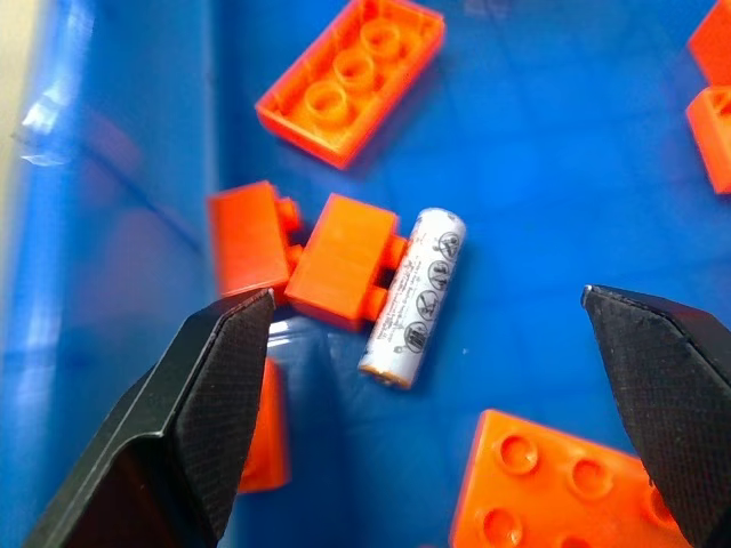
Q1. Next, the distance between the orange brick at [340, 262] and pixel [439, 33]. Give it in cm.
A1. 8.9

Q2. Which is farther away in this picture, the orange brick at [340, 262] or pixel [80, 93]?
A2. orange brick at [340, 262]

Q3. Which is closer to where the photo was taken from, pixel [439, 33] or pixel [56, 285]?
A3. pixel [56, 285]

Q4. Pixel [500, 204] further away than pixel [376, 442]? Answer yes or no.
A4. yes

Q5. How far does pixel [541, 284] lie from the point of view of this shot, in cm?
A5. 12.7

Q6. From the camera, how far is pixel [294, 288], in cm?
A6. 11.3

